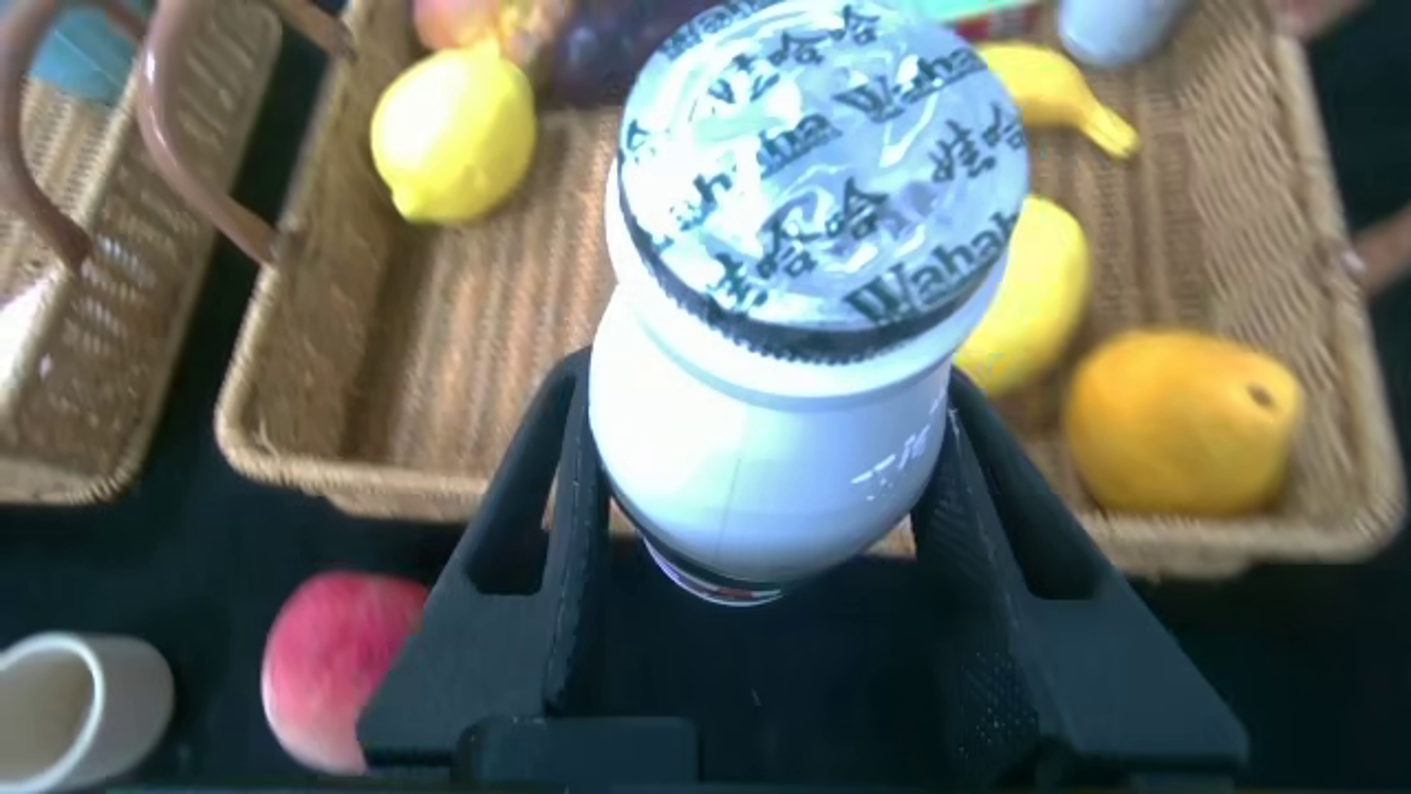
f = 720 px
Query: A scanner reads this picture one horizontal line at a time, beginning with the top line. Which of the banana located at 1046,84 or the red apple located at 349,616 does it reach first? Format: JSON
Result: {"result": "the banana"}
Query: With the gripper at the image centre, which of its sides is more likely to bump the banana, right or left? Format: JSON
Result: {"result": "right"}
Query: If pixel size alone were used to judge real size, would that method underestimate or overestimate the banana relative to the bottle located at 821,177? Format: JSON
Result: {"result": "underestimate"}
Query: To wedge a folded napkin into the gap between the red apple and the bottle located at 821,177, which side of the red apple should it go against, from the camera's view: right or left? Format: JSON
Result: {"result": "right"}
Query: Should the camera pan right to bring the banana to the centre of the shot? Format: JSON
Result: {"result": "yes"}
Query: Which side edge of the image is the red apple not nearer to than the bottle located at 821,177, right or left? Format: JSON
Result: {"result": "right"}
